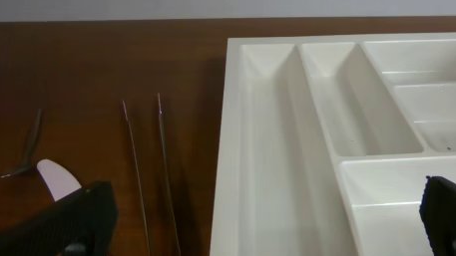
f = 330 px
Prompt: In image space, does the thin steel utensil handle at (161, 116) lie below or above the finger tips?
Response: Above.

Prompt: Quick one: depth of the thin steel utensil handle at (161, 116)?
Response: Around 37.5cm.

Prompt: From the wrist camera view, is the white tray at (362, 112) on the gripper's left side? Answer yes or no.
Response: No.

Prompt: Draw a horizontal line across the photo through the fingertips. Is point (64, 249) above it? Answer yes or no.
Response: No.

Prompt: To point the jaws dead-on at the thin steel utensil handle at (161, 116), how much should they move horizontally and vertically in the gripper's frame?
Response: 12.8cm to the left / 12.9cm down.

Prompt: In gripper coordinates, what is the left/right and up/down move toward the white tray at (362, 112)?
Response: 10.5cm to the right / 12.4cm down.

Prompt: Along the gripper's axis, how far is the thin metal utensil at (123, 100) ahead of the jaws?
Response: Around 27.6cm.

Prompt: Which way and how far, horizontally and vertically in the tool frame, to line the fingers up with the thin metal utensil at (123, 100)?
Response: 18.3cm to the left / 12.3cm down.

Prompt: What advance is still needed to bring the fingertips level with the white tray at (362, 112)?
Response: Around 25.0cm.

